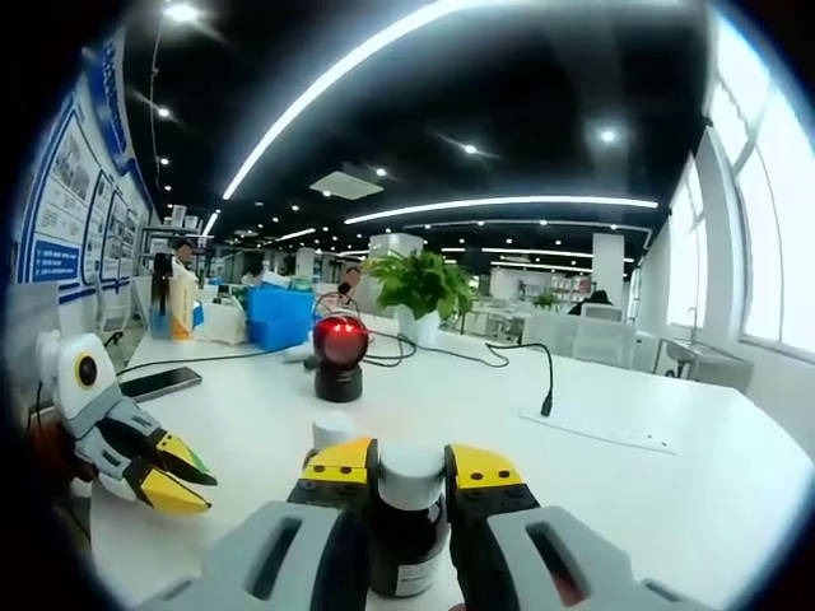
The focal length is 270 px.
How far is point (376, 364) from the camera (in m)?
0.630
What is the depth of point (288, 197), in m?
4.531
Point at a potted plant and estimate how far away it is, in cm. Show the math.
Location: (425, 287)
Endpoints: (391, 255), (446, 317)
Span in pixels = sqrt((446 - 391)**2 + (317 - 255)**2) = 83 px
Actual span ~ 26.2 cm
Distance = focal length * actual span / span in pixels = 270 * 26.2 / 83 = 85.2 cm
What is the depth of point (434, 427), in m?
0.359
